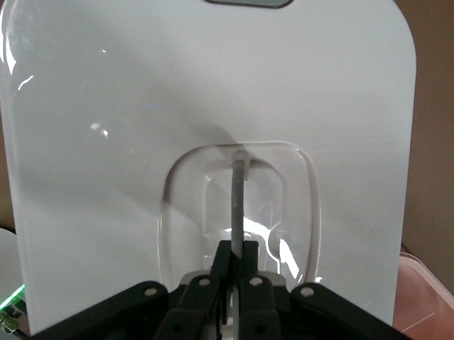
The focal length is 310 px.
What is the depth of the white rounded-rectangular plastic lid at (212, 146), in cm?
17.0
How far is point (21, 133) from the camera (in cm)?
15.1
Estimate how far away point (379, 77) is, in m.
0.18
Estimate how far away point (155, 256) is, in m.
0.18
